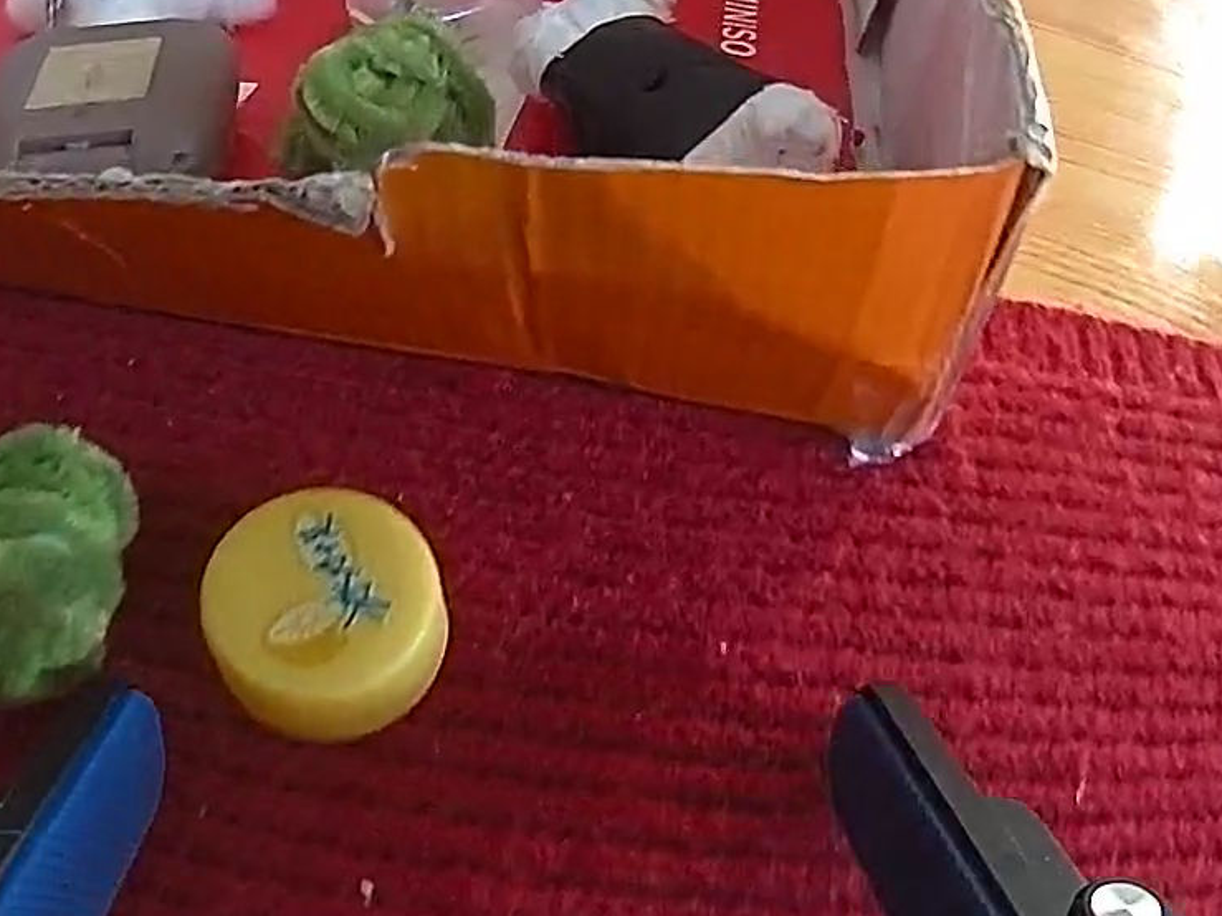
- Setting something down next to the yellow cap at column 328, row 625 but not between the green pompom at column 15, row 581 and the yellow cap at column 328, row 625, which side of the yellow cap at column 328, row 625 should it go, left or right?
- Right
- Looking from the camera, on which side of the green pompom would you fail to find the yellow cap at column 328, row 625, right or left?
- Left
